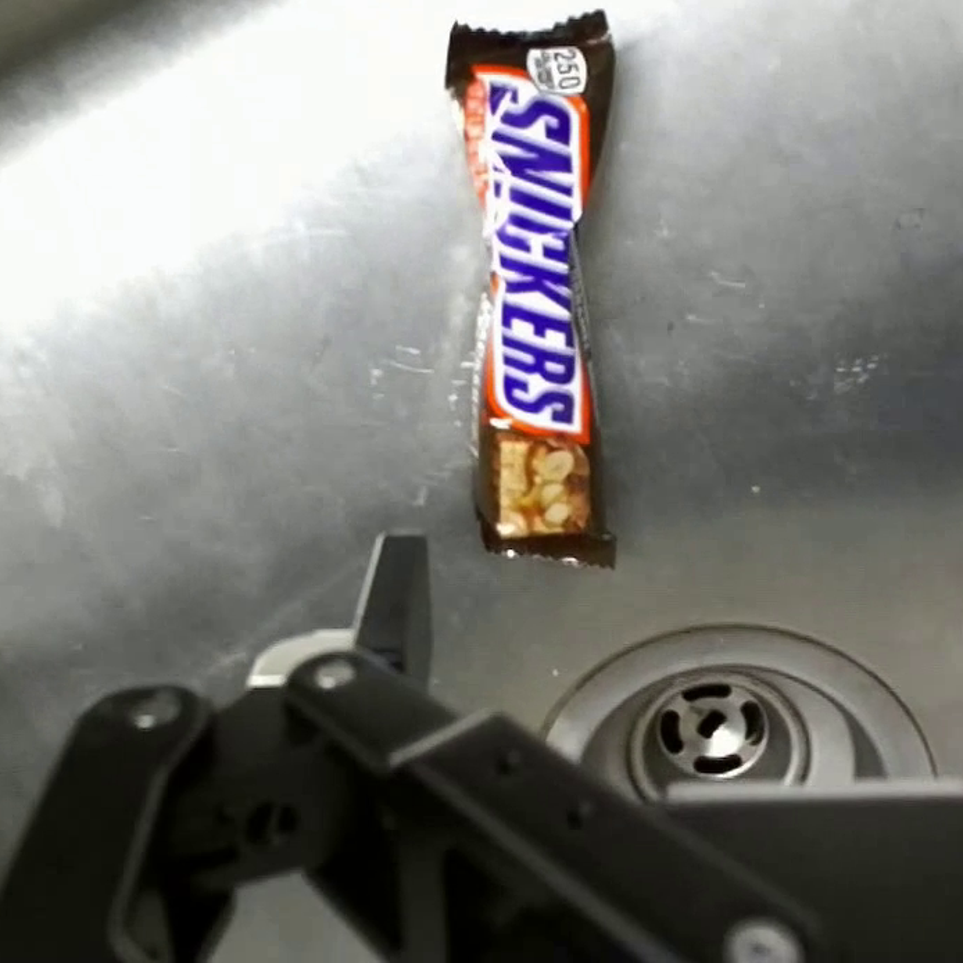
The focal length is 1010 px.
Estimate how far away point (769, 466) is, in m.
0.257
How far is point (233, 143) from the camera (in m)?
0.245
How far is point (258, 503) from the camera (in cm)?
26.8
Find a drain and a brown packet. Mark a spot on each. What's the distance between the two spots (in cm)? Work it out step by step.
Drain: pixel (731, 704), depth ≈ 28.9 cm
Brown packet: pixel (529, 79), depth ≈ 21.8 cm
Difference across the image ≈ 16.3 cm
Depth difference = 28.9 - 21.8 = 7.1 cm
Total distance = sqrt(difference across the image^2 + depth difference^2) = sqrt(16.3^2 + 7.1^2) = 17.8 cm
